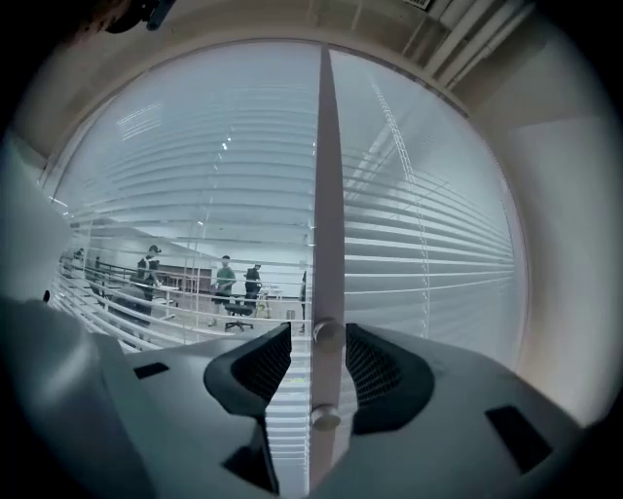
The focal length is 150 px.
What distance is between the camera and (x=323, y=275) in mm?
115

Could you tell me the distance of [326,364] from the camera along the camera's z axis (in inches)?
4.10

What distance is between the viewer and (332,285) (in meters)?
0.115

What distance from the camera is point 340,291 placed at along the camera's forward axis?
0.114 meters
